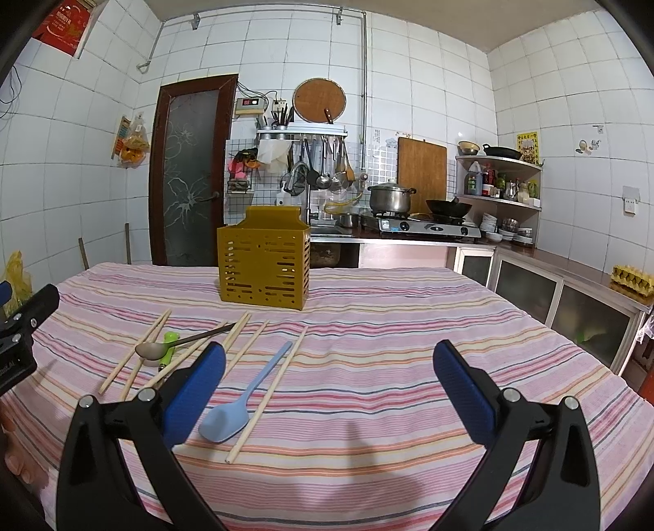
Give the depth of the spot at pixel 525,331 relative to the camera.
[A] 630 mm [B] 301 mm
[B]
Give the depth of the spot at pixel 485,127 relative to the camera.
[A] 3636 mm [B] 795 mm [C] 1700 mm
[C]
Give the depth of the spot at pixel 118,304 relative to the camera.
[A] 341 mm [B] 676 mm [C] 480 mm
[A]
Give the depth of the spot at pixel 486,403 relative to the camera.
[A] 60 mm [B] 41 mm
[A]
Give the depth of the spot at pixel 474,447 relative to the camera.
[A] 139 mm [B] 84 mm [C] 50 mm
[A]
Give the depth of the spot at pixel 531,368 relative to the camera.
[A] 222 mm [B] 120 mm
[A]
